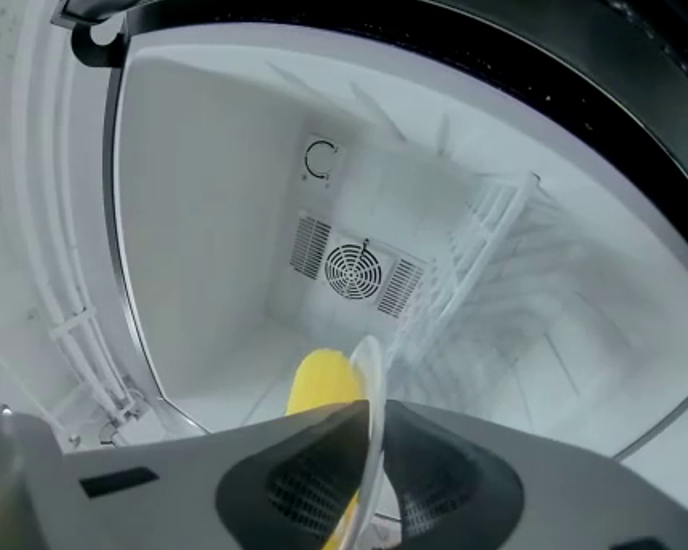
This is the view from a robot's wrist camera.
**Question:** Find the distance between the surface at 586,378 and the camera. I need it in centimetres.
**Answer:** 14.7 centimetres

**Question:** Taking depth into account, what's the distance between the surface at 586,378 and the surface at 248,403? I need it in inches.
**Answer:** 15.6 inches

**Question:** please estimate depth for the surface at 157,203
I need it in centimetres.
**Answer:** 17.0 centimetres

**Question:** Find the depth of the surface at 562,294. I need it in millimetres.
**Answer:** 224 millimetres

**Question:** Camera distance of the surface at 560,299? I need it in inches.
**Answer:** 8.8 inches

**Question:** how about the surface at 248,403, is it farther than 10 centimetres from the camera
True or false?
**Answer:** True

